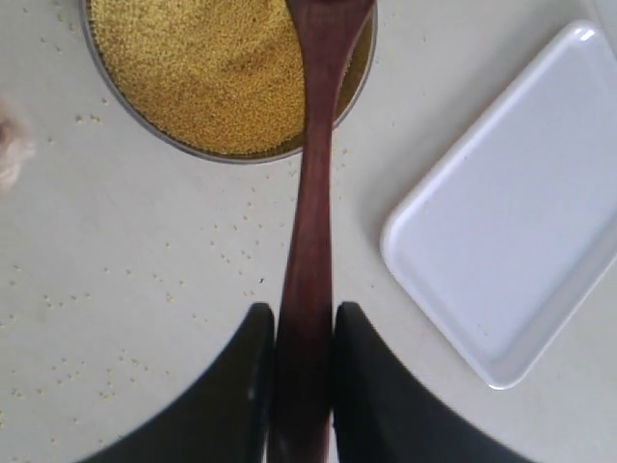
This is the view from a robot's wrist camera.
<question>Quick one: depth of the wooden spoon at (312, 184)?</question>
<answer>The wooden spoon at (312, 184) has a depth from the camera of 11.1 cm.</answer>
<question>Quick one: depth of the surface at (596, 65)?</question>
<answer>The surface at (596, 65) has a depth from the camera of 39.8 cm.</answer>
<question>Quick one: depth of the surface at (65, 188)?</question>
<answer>The surface at (65, 188) has a depth from the camera of 26.2 cm.</answer>
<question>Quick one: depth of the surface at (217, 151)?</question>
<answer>The surface at (217, 151) has a depth from the camera of 24.4 cm.</answer>
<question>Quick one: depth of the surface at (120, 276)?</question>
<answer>The surface at (120, 276) has a depth from the camera of 28.0 cm.</answer>
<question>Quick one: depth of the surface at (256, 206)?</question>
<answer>The surface at (256, 206) has a depth from the camera of 30.6 cm.</answer>
